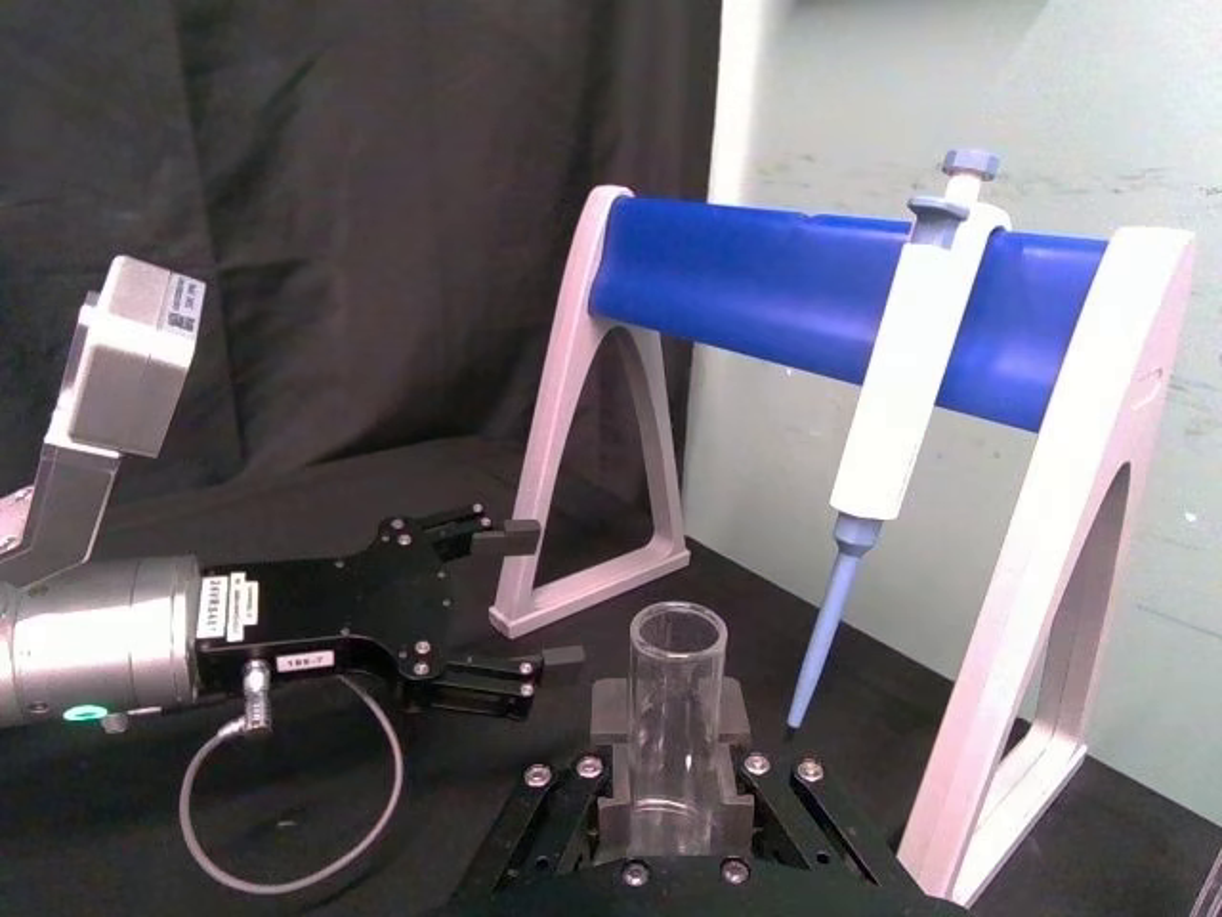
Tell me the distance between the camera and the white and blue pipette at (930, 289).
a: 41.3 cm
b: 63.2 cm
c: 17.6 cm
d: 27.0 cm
d
